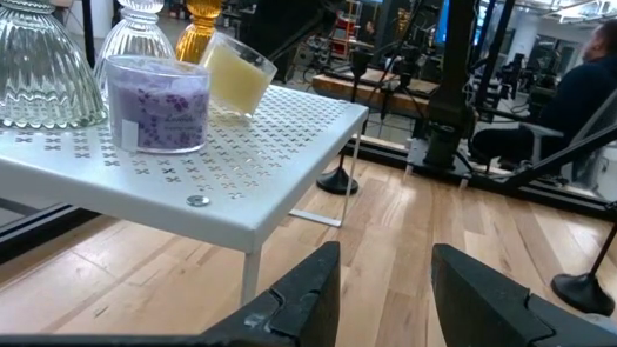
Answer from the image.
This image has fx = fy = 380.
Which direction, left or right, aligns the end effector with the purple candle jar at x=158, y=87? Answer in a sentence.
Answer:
Measured against the claw, the purple candle jar at x=158, y=87 lies left.
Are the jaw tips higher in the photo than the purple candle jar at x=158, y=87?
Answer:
No.
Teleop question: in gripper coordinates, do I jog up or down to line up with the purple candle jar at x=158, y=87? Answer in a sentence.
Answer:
For pointing at the purple candle jar at x=158, y=87, the required vertical shift in the gripper's own frame is up.
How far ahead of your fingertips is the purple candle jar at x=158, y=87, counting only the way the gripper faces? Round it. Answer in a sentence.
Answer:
Along where the gripper points, the separation between its tips and the purple candle jar at x=158, y=87 is 0.12m.
